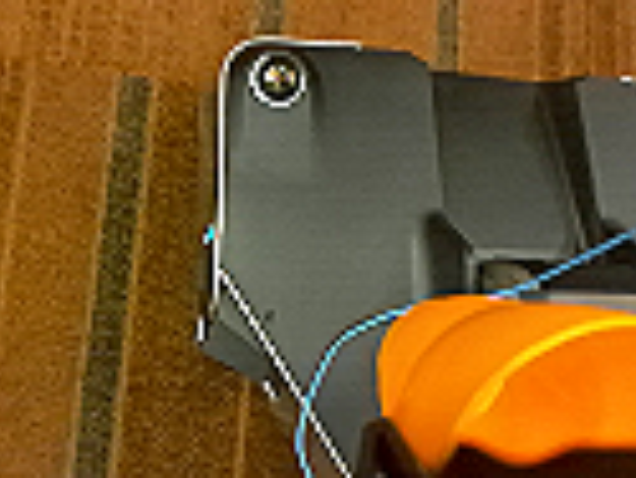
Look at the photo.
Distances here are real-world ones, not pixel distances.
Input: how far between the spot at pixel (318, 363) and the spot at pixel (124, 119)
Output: About 0.504 meters.
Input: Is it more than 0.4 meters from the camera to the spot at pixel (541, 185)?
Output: Yes.
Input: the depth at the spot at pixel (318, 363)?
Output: 0.406 meters, roughly.
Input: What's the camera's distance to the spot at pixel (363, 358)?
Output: Depth: 0.409 meters.
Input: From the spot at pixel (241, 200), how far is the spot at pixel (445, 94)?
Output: Looks like 0.281 meters.
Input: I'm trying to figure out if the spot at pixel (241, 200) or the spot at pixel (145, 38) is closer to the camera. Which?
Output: The spot at pixel (241, 200) is in front.
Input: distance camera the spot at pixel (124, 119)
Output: About 0.696 meters from the camera.
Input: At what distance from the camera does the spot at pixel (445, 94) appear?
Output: Around 0.545 meters.
